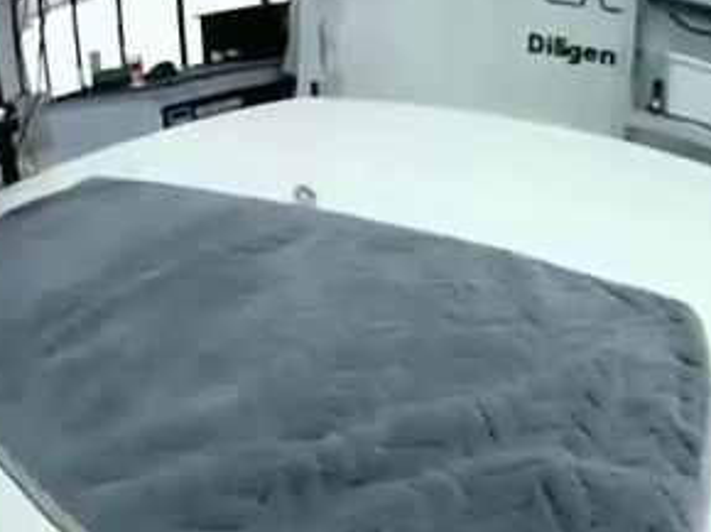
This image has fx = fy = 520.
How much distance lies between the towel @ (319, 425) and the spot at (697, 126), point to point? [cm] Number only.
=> 219
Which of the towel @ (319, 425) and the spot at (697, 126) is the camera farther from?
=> spot at (697, 126)
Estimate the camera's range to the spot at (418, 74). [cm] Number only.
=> 277
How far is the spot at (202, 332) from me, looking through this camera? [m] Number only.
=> 0.30
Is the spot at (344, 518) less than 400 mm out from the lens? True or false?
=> True
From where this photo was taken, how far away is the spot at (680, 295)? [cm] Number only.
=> 34
